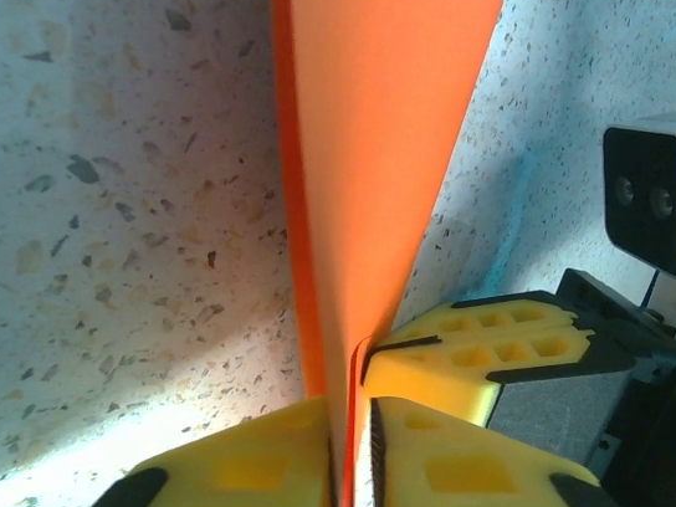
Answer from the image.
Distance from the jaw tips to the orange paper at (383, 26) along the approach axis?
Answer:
about 4.3cm
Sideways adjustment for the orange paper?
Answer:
right: 0.5cm
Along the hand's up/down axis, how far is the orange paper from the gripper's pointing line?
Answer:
up: 6.7cm
